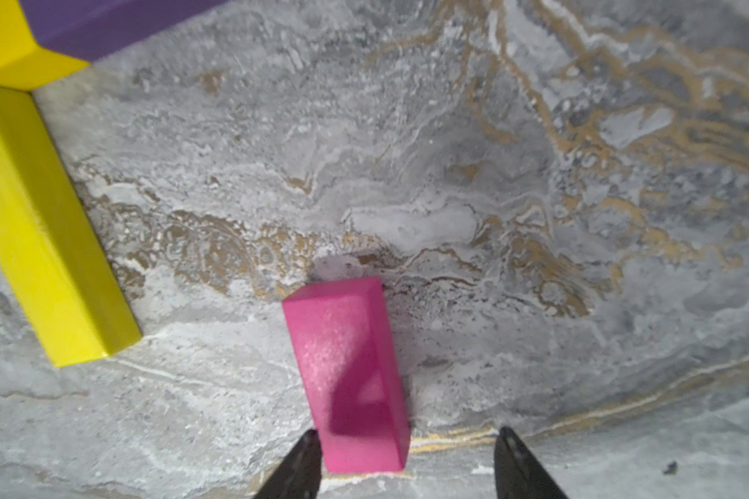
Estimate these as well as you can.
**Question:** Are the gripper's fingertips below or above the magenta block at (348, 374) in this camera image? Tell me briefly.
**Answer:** The gripper's fingertips appear below the magenta block at (348, 374) in the camera image.

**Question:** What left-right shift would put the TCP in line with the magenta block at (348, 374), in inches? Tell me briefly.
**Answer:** 0.8 in to the left, more or less.

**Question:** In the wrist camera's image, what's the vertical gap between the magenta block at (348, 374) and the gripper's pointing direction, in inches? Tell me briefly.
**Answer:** 0.7 in up in the tool frame.

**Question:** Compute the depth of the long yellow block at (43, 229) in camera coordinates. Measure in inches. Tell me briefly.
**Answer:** It's 4.2 in away.

